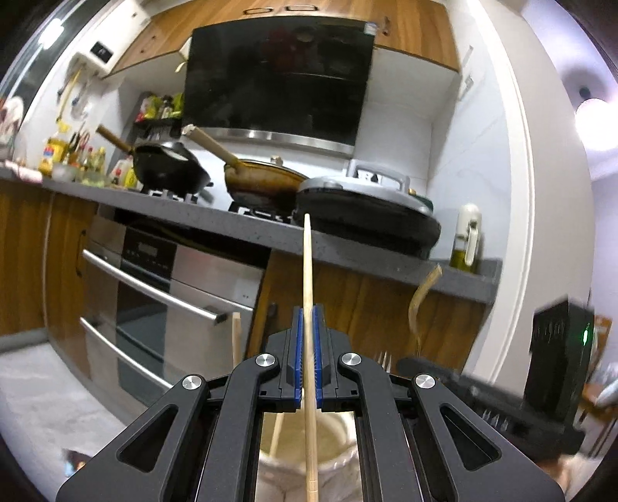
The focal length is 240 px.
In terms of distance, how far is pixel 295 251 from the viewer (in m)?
0.386

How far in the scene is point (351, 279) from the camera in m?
0.402

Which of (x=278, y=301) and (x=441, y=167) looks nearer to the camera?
(x=278, y=301)

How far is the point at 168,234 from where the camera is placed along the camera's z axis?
46.1 cm

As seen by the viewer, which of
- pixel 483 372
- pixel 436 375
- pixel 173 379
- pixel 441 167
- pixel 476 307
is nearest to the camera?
pixel 436 375

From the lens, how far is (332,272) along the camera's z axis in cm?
40.6

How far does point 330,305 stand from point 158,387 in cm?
49.1

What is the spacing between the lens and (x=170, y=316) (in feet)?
1.446

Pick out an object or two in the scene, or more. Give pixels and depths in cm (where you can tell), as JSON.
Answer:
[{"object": "chopstick", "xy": [308, 278], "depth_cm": 14.8}, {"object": "cream jar", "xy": [304, 455]}]

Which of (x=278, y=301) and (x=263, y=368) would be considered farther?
(x=278, y=301)

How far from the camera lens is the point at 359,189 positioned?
1.176ft

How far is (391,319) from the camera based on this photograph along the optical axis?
393 millimetres

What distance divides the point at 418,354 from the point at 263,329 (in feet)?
0.956

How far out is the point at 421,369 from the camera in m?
0.152

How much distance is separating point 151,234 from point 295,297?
35.7cm

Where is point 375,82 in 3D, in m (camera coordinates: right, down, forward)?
(0.287, -0.748, 0.803)

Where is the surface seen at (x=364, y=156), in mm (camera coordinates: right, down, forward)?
(242, -428, 958)

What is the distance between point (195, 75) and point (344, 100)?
2.418ft
